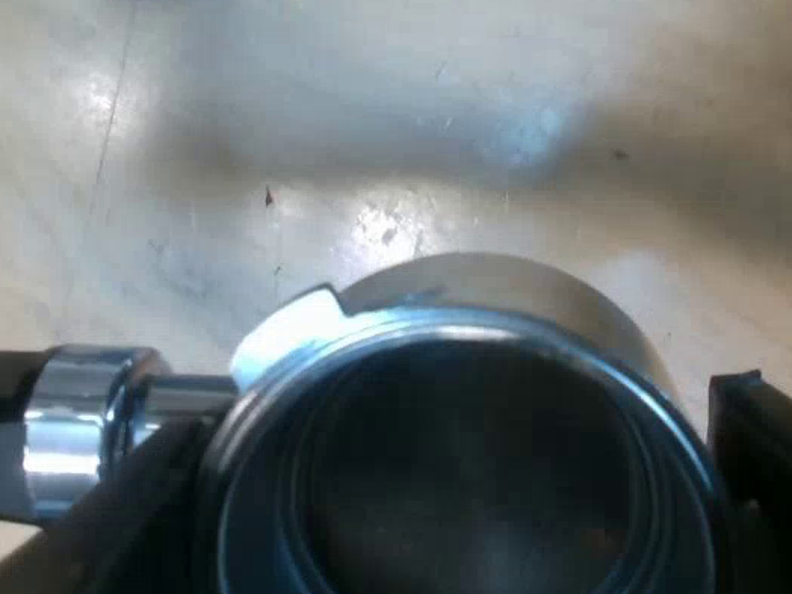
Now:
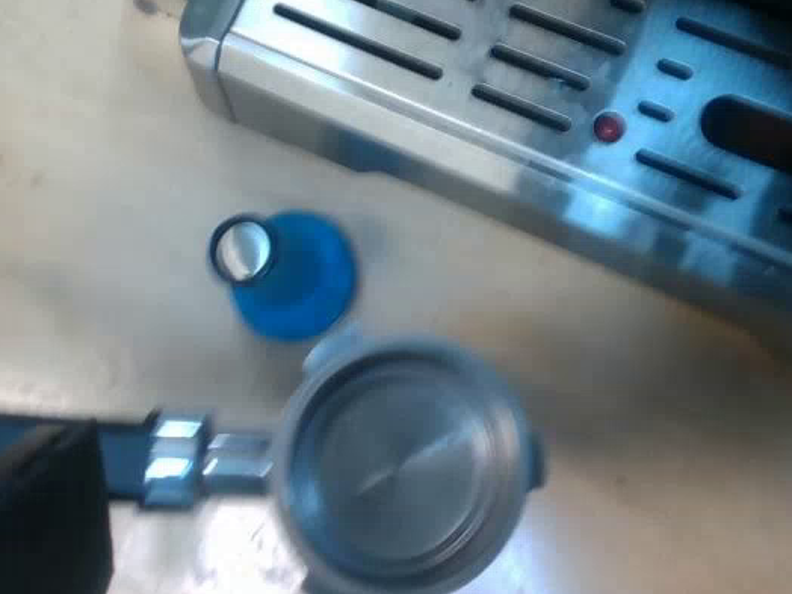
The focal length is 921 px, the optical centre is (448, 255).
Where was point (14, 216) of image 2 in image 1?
out of view
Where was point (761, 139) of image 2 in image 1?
out of view
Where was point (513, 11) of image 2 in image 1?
out of view
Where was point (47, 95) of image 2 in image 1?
out of view
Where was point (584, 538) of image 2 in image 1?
[569, 235]
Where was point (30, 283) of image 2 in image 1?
out of view
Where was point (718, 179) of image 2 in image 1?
out of view
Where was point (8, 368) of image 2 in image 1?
out of view
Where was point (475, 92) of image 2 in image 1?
out of view
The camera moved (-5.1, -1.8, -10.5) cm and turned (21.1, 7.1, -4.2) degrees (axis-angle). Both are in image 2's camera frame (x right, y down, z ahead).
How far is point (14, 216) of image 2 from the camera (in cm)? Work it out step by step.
Same point in image 1: out of view, so can't triangulate
Depth ≈ 38.8 cm
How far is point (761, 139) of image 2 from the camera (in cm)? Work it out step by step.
Same point in image 1: out of view, so can't triangulate
Depth ≈ 30.8 cm
